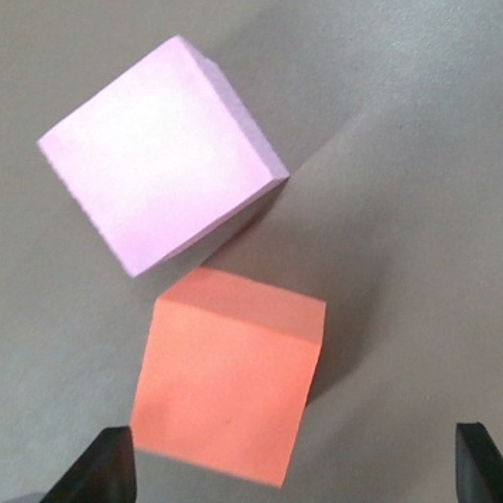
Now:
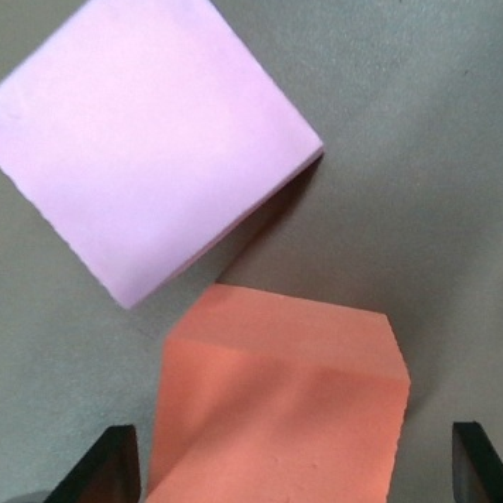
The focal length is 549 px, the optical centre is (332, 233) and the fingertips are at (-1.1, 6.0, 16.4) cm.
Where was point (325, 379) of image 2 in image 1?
[264, 340]
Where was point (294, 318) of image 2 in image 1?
[253, 297]
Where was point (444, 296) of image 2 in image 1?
[373, 290]
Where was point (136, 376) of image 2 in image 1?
[134, 329]
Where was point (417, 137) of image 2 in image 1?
[360, 171]
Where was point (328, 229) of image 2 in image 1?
[288, 234]
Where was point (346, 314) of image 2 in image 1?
[294, 298]
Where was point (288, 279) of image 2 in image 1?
[256, 268]
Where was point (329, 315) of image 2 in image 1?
[281, 298]
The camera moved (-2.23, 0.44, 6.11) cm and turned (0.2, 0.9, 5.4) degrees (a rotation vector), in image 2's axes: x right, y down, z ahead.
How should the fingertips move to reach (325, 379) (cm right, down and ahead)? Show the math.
Same point in image 1: (264, 340)
Lens distortion: small
Corrected for the turn = (264, 340) rotated by (-0.2, -0.9, -5.4) degrees = (266, 349)
Disparity in x = 266 − 325 = -59 px
Pixels from centre = 266 − 332 = -66 px
Depth = (focal length × move right − pixels from centre × move ahead) / disparity = (549 × (-2.23) − (-66) × 6.11) / (-59) = (-1224.27 − (-403.26)) / (-59) = -821.01 / (-59) = 13.9 cm
Right of the camera = (x − centre x) × depth / focal length = (325 − 332) × 13.9 / 549 = -0.2 cm
Down from the camera = (y − centre y) × depth / focal length = (379 − 233) × 13.9 / 549 = 3.7 cm
Offset = (right, down, depth) − fingertips = (-0.2, 3.7, 13.9) − (-1.1, 6.0, 16.4) = (0.9, -2.3, -2.5) cm
Is that point where the fingertips would close? no
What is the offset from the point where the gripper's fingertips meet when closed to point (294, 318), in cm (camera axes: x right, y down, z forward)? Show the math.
Same point in image 1: (253, 297)
Lens distortion: small
Corrected for the turn = (253, 297) rotated by (-0.2, -0.9, -5.4) degrees = (251, 307)
Disparity in x = 251 − 294 = -43 px
Pixels from centre = 251 − 332 = -81 px
Depth = (focal length × move right − pixels from centre × move ahead) / disparity = (549 × (-2.23) − (-81) × 6.11) / (-43) = (-1224.27 − (-494.91)) / (-43) = -729.36 / (-43) = 17.0 cm
Right of the camera = (x − centre x) × depth / focal length = (294 − 332) × 17.0 / 549 = -1.2 cm
Down from the camera = (y − centre y) × depth / focal length = (318 − 233) × 17.0 / 549 = 2.6 cm
Offset = (right, down, depth) − fingertips = (-1.2, 2.6, 17.0) − (-1.1, 6.0, 16.4) = (-0.1, -3.4, 0.6) cm
Is that point where the fingertips would close? no
